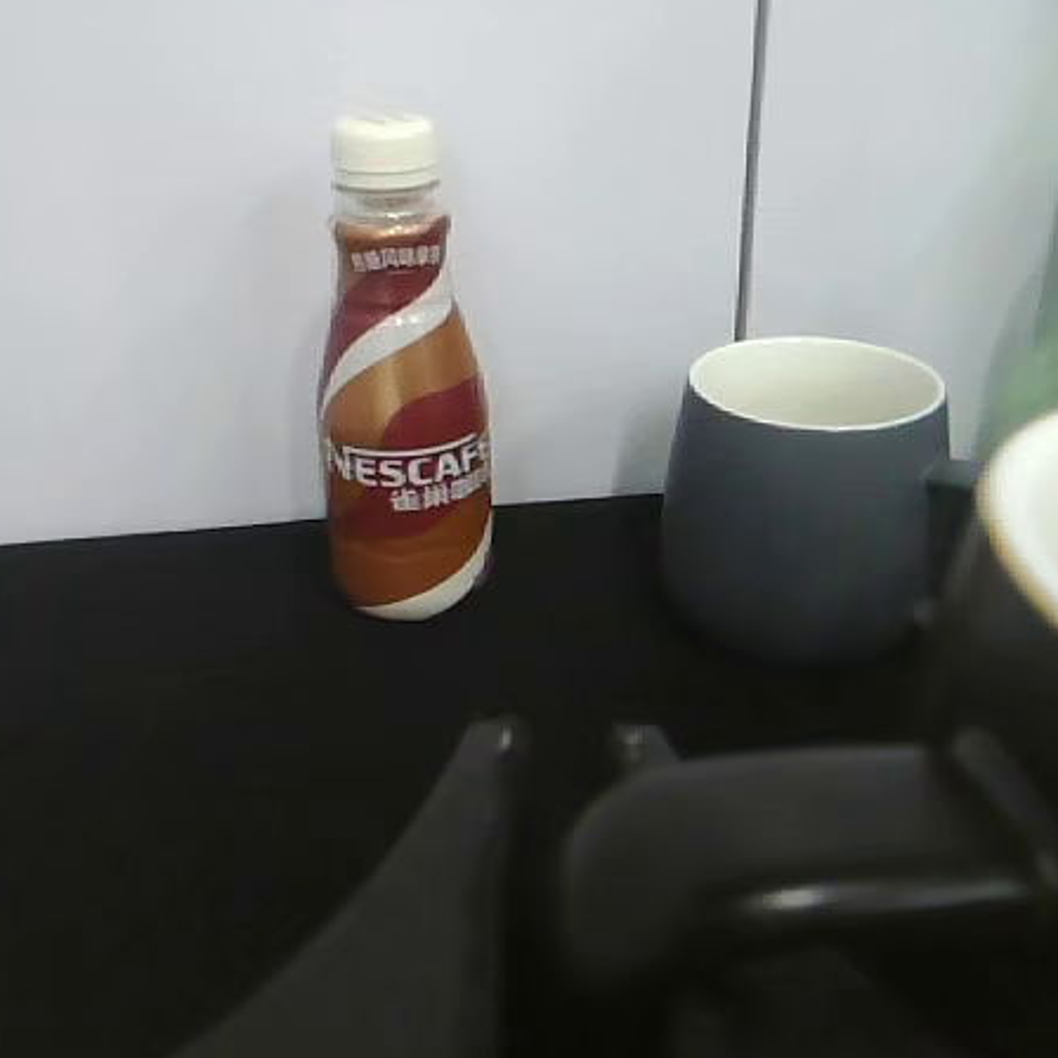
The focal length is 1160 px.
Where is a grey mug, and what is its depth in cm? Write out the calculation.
Pixel: (811, 442)
Opposite edges: (669, 465), (929, 526)
Span in pixels = √((929 − 669)² + (526 − 465)²) = 267 px
True span ≈ 8.1 cm
Distance = focal length × true span ÷ span in pixels = 1160 × 8.1 ÷ 267 = 35.2 cm
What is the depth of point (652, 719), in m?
0.343
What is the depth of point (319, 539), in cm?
44.8
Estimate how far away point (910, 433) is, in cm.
33.8
